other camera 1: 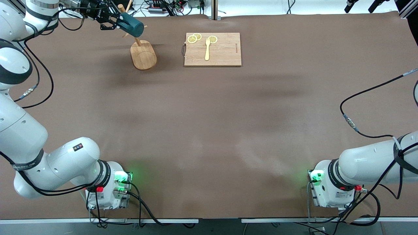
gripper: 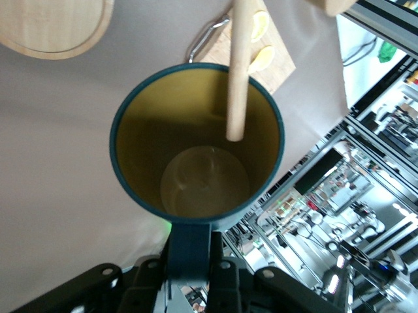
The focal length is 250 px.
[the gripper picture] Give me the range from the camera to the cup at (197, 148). approx. 7.8 inches
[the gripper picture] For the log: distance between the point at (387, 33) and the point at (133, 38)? approx. 17.6 inches
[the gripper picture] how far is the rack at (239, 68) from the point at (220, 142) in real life approx. 3.0 inches
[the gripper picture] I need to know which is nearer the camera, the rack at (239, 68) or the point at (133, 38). the rack at (239, 68)
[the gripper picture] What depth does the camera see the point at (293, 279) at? approx. 4.2 inches
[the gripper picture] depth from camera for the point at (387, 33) approx. 18.0 inches
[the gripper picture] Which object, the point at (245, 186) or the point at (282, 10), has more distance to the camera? the point at (282, 10)
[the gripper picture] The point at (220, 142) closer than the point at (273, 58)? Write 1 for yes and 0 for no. 1
